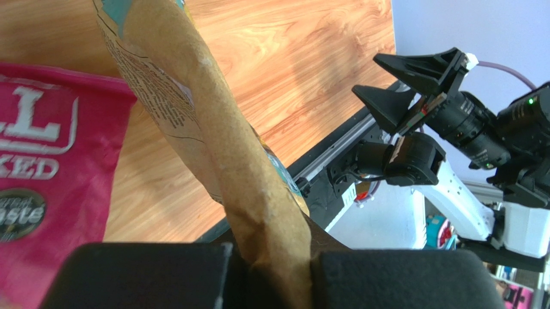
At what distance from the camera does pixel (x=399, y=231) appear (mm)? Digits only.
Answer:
781
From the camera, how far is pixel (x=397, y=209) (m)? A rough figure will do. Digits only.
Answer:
0.75
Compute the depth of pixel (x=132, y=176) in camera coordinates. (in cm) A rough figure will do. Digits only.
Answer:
27
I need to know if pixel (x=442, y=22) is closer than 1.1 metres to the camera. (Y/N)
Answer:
Y
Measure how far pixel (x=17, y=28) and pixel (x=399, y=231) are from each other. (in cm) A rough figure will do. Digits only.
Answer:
84
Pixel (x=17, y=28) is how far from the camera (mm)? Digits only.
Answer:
199
